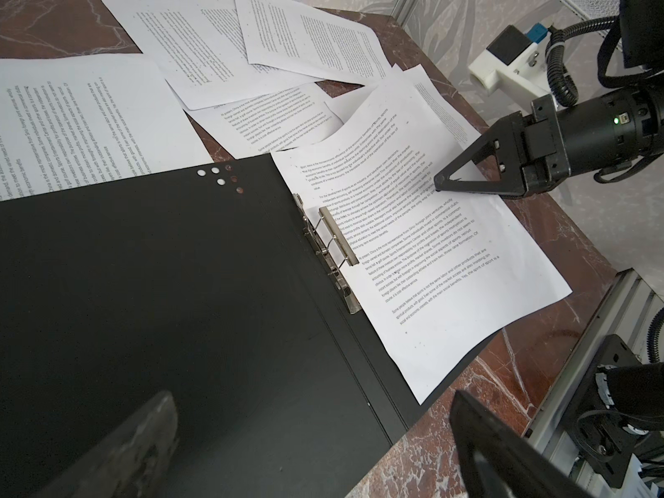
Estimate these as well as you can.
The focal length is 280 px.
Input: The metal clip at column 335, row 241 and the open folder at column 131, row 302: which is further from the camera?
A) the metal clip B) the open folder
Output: A
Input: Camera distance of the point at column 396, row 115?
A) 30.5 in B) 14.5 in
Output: B
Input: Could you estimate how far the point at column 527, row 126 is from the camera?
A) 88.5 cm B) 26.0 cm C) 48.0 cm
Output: B
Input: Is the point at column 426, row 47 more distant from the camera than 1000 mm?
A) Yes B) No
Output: B
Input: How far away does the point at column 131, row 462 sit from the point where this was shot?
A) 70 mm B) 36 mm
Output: A
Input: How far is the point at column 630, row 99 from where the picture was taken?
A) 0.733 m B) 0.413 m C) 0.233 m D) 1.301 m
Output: C
